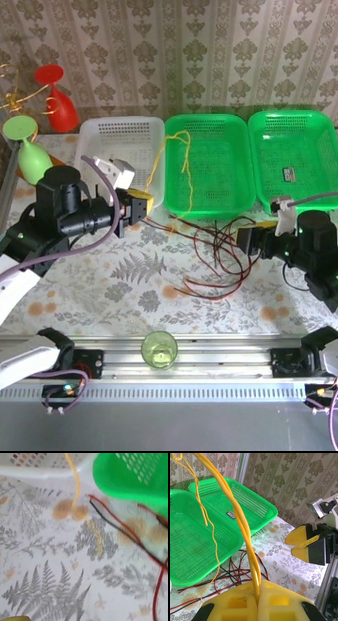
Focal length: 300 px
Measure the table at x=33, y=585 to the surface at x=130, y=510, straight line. About 18 centimetres
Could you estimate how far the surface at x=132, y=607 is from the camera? About 34 centimetres
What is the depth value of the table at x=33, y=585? About 45 centimetres
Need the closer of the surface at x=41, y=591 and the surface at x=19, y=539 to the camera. The surface at x=41, y=591
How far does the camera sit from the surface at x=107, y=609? About 36 centimetres
